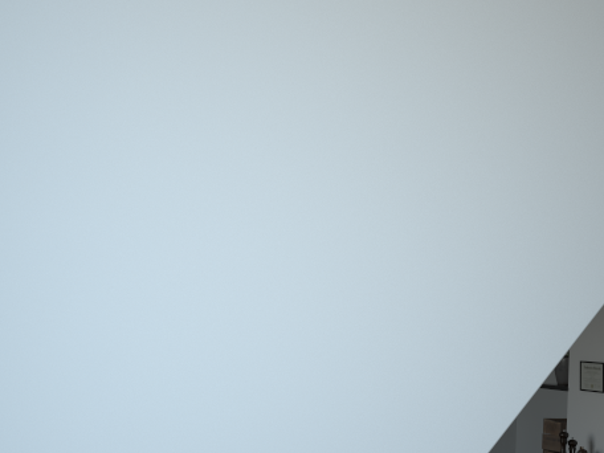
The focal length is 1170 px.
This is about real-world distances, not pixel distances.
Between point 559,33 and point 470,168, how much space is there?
7.5 inches

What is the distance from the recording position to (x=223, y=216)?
1.14 m

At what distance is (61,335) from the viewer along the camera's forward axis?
1083mm

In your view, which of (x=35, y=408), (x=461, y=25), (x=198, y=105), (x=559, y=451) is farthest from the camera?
(x=559, y=451)

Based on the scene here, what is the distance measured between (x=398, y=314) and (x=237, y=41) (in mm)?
315

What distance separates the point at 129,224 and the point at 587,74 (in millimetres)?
542

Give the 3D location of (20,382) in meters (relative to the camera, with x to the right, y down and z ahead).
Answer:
(-0.25, 0.14, 1.07)

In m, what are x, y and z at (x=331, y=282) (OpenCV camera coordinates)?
(0.03, 0.06, 1.18)

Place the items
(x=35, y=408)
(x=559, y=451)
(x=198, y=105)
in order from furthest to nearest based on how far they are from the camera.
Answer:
1. (x=559, y=451)
2. (x=198, y=105)
3. (x=35, y=408)

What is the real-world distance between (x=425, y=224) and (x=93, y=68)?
14.4 inches

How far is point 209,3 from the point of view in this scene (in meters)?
1.15

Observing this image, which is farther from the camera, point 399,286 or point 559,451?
point 559,451

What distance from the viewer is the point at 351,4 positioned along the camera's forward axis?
3.95ft

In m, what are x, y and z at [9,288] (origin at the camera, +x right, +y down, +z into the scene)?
(-0.26, 0.06, 1.07)

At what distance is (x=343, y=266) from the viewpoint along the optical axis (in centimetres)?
118

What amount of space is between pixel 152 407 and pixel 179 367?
0.04 m

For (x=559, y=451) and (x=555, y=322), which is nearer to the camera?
(x=555, y=322)

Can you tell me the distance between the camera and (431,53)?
123 cm

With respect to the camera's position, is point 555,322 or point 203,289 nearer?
point 203,289

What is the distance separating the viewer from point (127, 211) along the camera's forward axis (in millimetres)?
1111

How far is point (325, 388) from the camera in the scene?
117cm

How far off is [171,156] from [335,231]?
7.1 inches

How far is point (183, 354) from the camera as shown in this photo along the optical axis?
1121 mm
